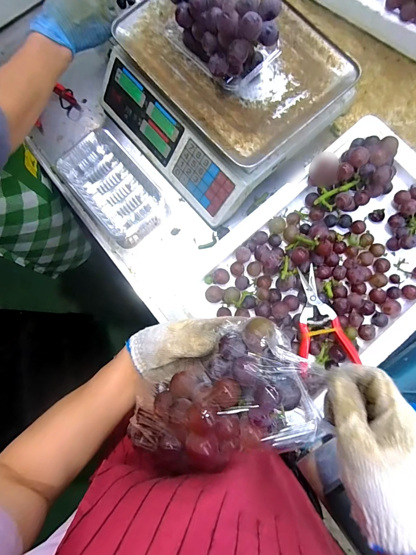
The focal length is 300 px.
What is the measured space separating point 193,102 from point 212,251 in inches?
9.27

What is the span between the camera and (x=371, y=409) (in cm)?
24.3

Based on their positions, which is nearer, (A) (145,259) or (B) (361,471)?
(B) (361,471)

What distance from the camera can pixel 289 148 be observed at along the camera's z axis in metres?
0.474

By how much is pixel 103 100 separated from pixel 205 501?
0.635 metres

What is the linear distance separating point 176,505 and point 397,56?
0.797 meters

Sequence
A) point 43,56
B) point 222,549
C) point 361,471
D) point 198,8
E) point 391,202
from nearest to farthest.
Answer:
point 222,549, point 361,471, point 198,8, point 43,56, point 391,202

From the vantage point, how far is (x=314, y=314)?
0.468 meters

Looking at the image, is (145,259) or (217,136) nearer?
(217,136)

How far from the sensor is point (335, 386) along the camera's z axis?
24.8 cm

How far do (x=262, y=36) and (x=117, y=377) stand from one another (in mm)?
454

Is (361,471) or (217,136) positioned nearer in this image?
(361,471)

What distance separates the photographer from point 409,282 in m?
0.500

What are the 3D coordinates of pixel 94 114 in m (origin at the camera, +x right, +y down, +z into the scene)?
(-0.223, -0.319, 0.594)

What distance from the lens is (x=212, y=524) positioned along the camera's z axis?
0.209 m

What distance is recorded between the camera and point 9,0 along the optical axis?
630 millimetres

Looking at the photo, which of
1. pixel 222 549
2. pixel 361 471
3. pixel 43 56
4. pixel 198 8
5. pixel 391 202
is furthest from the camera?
pixel 391 202

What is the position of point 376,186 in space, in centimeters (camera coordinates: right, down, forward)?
(26.1, -14.1, 46.9)

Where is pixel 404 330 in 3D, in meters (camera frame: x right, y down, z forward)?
(0.304, 0.082, 0.469)

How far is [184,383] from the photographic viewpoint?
10.81 inches

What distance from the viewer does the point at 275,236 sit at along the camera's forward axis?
19.59 inches

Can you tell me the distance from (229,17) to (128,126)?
259mm

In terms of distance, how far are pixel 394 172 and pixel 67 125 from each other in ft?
1.983
